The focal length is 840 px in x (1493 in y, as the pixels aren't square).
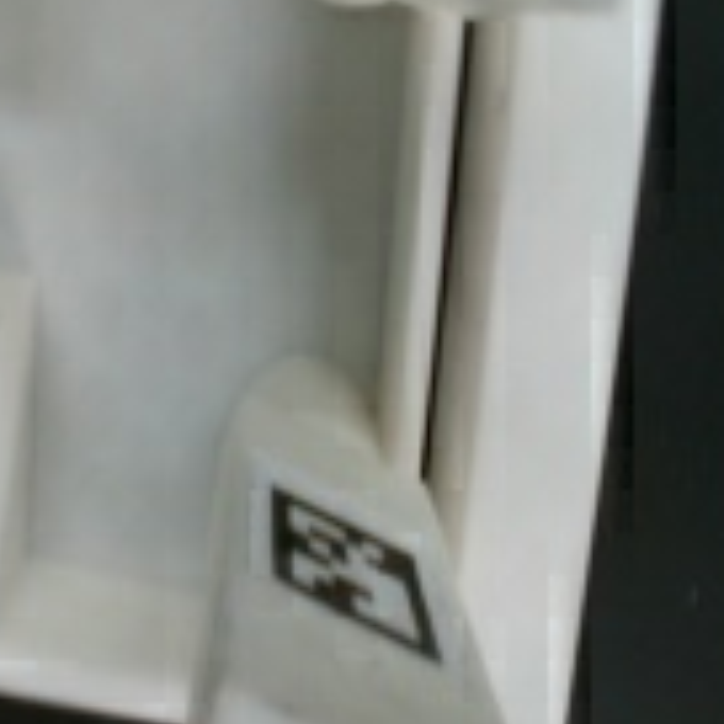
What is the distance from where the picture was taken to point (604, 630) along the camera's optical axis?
17.4cm

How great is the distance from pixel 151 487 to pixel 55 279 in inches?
1.10

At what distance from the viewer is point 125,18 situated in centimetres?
14.8

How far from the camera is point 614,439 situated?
0.169 metres

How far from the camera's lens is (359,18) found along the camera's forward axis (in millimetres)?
153

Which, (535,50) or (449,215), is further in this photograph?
(449,215)

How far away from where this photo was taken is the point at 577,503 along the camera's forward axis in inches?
5.44

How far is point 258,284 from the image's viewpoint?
156mm

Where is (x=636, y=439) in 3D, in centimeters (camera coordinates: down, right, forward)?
(0.9, 5.4, 17.0)

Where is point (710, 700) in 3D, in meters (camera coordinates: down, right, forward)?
(0.040, 0.072, 0.179)

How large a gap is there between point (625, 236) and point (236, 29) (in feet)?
0.225

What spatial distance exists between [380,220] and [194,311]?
0.118 ft

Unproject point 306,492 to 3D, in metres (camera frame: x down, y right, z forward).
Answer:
(0.010, -0.008, 0.115)

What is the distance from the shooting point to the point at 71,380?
0.506ft

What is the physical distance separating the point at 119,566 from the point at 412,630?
8.1 centimetres

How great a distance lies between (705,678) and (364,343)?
8.2 cm

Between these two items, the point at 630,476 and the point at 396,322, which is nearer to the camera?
the point at 396,322

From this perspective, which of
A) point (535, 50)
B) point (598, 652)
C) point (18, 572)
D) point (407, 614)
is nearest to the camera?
point (407, 614)

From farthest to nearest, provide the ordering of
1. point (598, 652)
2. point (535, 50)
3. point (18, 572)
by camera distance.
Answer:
point (598, 652)
point (18, 572)
point (535, 50)

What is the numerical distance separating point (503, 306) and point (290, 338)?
0.141 feet

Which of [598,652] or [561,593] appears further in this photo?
[598,652]

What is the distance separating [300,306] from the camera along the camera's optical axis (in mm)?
157

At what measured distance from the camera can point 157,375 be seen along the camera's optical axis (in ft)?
0.511
